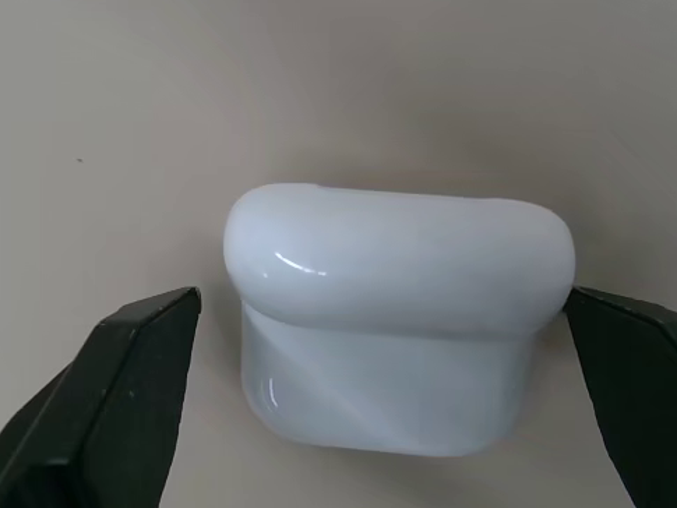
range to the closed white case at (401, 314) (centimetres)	8.0
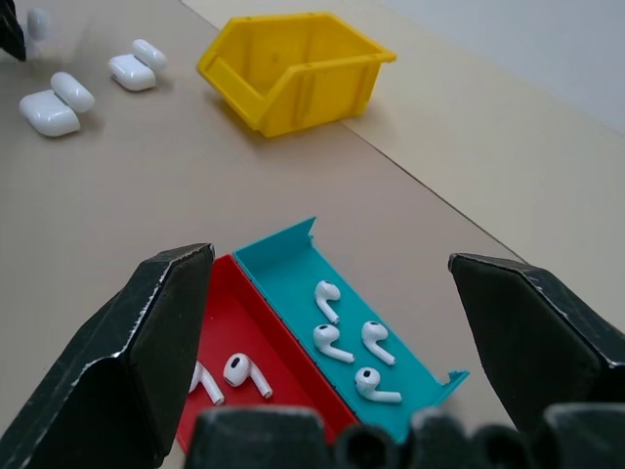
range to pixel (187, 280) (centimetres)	8.0
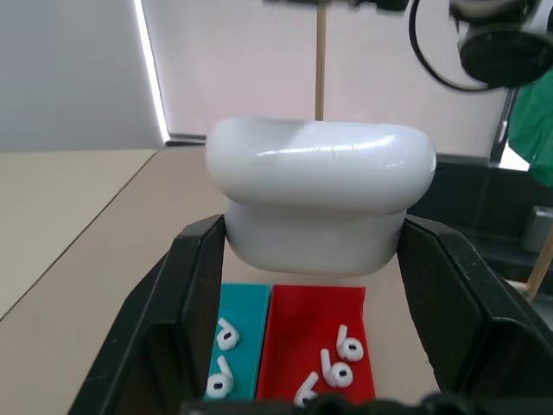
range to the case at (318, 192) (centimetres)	7.8
